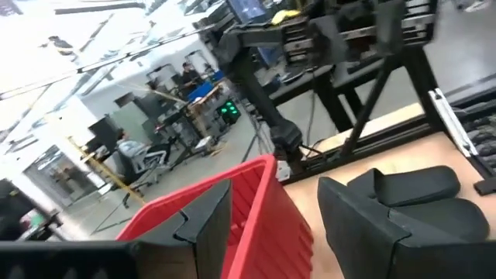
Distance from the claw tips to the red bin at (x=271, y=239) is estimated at 12.2in.
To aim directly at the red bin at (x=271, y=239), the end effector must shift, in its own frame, down.
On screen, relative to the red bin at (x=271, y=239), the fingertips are higher.
